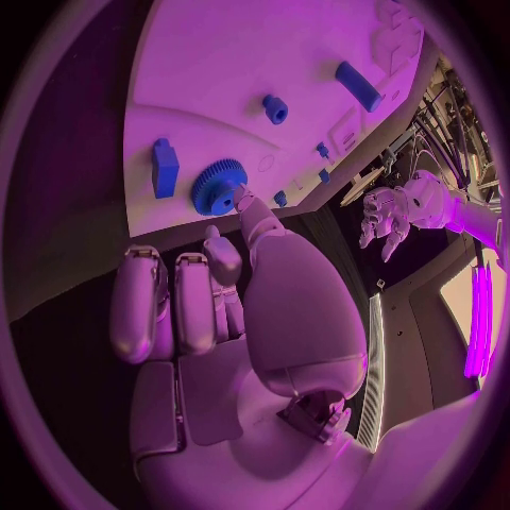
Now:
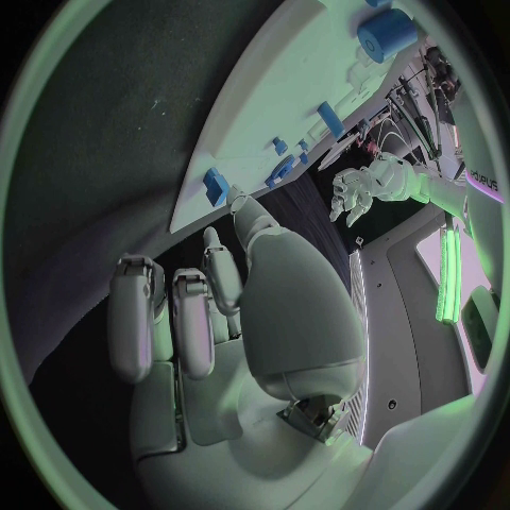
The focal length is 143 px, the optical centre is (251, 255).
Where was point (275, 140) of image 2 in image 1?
[266, 99]
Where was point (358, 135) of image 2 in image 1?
[382, 169]
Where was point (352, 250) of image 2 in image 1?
[372, 293]
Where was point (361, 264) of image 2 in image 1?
[382, 309]
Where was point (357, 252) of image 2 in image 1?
[378, 295]
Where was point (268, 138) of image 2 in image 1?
[253, 94]
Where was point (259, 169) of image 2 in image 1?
[261, 172]
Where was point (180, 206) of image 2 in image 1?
[129, 198]
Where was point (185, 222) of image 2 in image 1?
[151, 227]
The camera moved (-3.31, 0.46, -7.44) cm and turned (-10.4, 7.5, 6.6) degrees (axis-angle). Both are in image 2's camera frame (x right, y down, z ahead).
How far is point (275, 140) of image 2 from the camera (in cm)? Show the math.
Same point in image 1: (266, 99)
Lens distortion: too large to triangulate
Depth ≈ 13.2 cm
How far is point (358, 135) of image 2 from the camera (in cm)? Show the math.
Same point in image 1: (382, 169)
Lens distortion: too large to triangulate
Depth ≈ 106.5 cm
